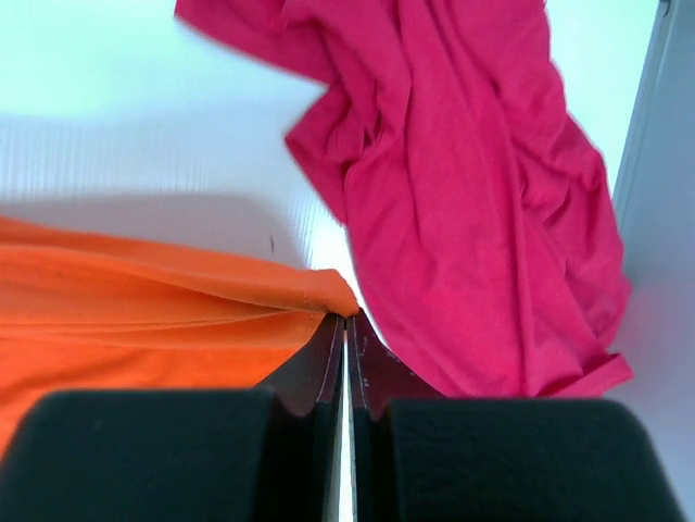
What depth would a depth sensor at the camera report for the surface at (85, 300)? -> About 0.252 m.
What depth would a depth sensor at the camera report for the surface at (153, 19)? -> About 0.276 m.
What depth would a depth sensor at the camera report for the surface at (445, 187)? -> About 0.313 m.
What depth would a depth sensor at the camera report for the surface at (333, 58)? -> About 0.283 m.
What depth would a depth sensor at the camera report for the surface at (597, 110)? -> About 0.359 m.
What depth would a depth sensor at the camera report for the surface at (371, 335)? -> About 0.114 m.
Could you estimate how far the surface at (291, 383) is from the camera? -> About 0.082 m.
